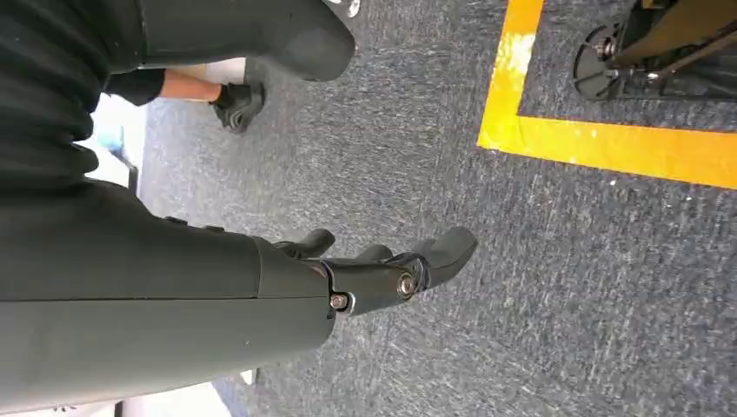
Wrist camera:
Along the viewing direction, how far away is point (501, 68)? 472 millimetres.
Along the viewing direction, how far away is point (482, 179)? 494 millimetres.
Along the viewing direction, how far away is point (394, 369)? 612 millimetres.
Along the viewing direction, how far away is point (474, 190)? 502 millimetres.
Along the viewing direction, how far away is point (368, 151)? 653 millimetres.
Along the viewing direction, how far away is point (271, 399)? 909 millimetres.
